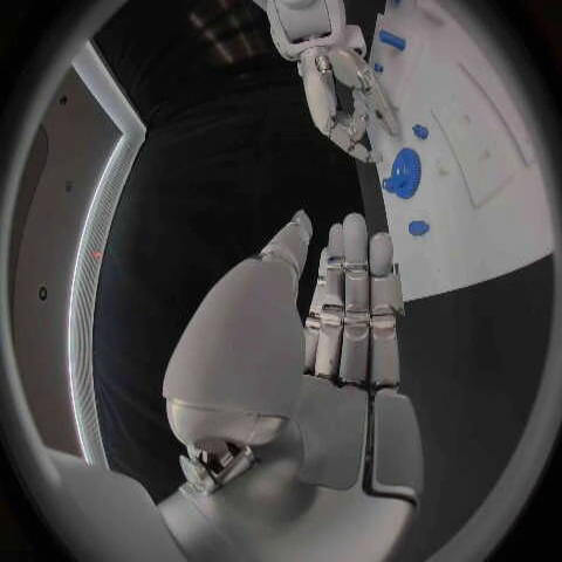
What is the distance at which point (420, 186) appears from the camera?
15.5 centimetres

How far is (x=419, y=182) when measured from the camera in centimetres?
15.6
